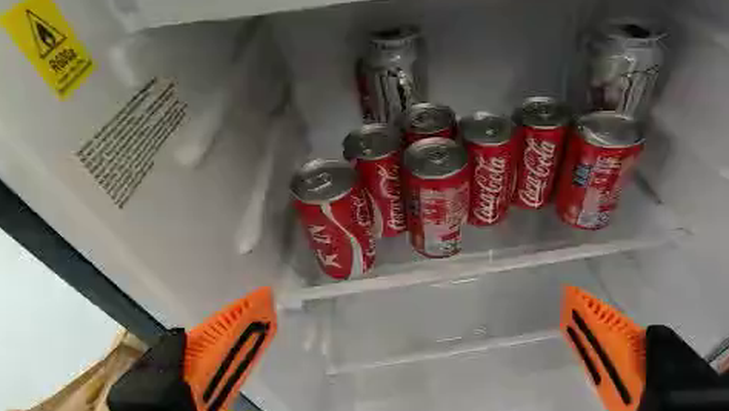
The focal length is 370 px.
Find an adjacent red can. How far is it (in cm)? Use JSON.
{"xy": [374, 147], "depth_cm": 32.0}
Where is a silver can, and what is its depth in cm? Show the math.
Pixel: (626, 50)
Edge pixels: (589, 60), (660, 72)
Apparent size = √((660 - 589)² + (72 - 60)²) = 72 px
Actual size ≈ 6.1 cm
Distance from the camera = focal length × actual size / apparent size = 370 × 6.1 / 72 = 31.3 cm
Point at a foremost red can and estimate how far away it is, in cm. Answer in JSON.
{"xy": [606, 142], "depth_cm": 29.9}
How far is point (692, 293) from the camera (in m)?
0.361
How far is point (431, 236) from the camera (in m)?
0.332
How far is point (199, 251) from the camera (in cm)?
22.3
